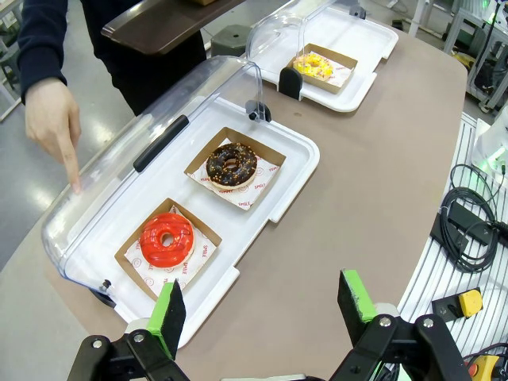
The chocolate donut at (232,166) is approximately four inches in width.
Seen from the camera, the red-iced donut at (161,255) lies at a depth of seventeen inches.
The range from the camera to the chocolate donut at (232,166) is twenty inches.
